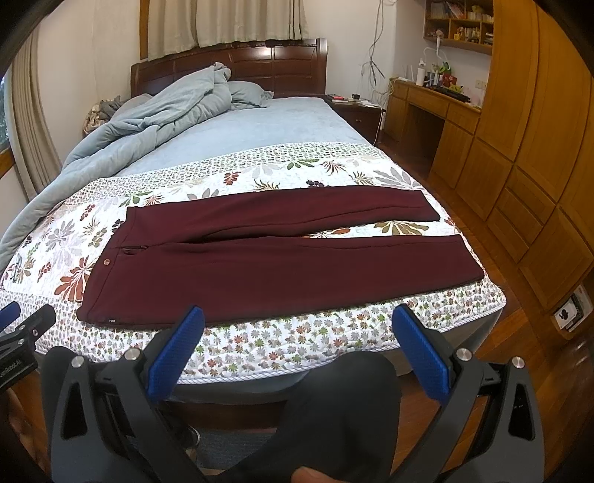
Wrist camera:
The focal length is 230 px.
At which pixel can you see the wooden desk, and how far away, in inches? Don't guess: give NOT_FOUND if it isn't shown.
<434, 100>, 51.9in
how about the point at <228, 107>, is it farther than 30in from the camera
Answer yes or no.
Yes.
